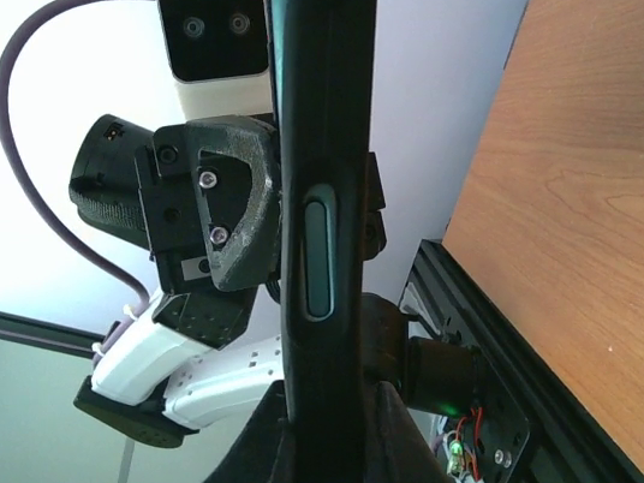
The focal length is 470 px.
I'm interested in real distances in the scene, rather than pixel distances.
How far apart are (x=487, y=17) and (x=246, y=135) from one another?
0.587m

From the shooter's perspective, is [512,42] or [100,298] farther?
[100,298]

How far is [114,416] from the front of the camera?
18.31 inches

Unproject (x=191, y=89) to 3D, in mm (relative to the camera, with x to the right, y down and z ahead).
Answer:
(-53, -61, 190)

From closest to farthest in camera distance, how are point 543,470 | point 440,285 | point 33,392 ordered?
point 543,470 → point 440,285 → point 33,392

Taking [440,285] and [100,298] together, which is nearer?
[440,285]

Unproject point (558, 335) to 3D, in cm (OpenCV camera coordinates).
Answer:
(16.7, 6.7, 32.9)

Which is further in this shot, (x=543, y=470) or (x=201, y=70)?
(x=543, y=470)

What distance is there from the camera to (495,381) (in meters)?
0.373

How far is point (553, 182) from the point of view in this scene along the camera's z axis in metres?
0.387

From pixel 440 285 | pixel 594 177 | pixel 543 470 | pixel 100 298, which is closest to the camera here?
pixel 543 470

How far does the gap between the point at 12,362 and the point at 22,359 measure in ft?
0.070

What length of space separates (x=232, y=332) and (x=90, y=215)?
0.126 metres

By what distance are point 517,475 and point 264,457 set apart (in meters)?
0.322

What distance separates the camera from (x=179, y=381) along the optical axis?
0.473 m

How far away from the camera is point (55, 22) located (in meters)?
0.595

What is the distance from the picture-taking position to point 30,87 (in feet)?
2.050

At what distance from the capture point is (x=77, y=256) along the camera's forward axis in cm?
71.3

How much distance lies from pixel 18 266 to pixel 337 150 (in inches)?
31.71

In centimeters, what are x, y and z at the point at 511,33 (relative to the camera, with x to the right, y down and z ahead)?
(24.7, -27.2, 60.4)

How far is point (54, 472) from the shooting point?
3.004ft

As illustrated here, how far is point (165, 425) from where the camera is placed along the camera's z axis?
0.481 m
